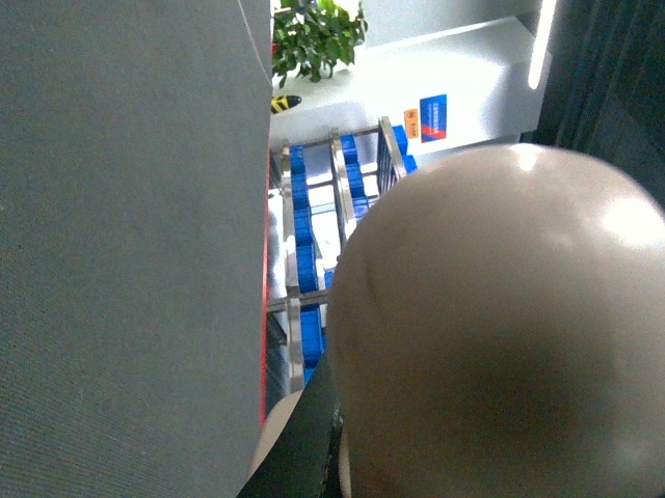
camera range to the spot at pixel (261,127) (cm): 101
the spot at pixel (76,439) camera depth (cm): 26
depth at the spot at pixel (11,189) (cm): 26
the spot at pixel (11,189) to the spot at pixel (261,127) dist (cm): 81
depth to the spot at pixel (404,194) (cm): 7
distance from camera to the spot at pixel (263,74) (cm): 118
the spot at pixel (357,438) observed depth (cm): 7
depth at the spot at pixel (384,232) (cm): 7
